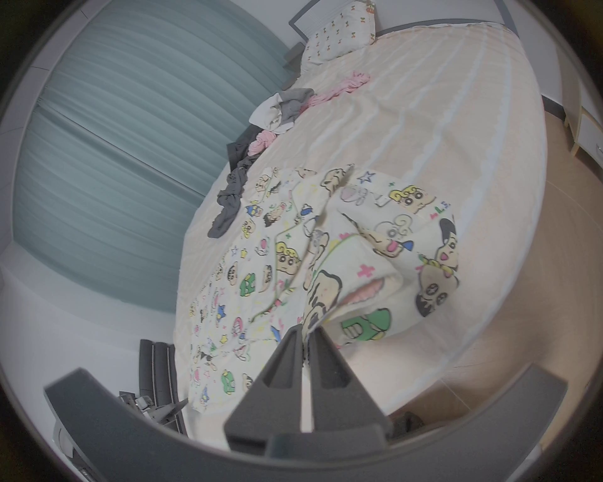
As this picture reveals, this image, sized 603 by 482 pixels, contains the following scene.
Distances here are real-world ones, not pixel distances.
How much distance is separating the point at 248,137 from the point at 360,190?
0.60m

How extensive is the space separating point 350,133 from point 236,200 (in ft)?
1.29

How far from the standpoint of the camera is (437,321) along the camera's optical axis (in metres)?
0.10

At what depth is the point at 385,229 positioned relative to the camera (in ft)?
0.49

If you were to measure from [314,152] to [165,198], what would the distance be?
1.58 metres

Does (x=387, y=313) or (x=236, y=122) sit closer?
(x=387, y=313)

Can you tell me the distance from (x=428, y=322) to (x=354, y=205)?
5.60 inches

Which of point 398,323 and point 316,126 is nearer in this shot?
point 398,323

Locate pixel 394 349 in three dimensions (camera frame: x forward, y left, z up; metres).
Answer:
(0.113, -0.082, -0.094)

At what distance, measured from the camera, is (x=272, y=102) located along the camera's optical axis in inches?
19.09

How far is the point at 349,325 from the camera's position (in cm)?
10.7

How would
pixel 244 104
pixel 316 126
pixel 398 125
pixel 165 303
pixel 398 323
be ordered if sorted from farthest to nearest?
pixel 165 303
pixel 244 104
pixel 316 126
pixel 398 125
pixel 398 323

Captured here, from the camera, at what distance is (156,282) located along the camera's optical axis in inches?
59.11

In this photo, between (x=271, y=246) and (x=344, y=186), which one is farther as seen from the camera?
(x=271, y=246)

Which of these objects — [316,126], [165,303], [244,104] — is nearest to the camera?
[316,126]

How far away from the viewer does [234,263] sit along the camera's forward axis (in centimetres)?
36.4

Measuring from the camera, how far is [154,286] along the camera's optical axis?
4.912 feet

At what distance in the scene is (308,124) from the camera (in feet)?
1.35

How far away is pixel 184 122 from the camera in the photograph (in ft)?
3.23

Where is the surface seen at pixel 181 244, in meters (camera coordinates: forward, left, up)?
(1.492, 1.282, -0.036)

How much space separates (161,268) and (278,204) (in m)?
1.97

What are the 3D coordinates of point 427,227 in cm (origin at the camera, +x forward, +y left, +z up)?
(11.8, -10.9, 1.2)

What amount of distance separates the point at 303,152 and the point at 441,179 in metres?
0.29
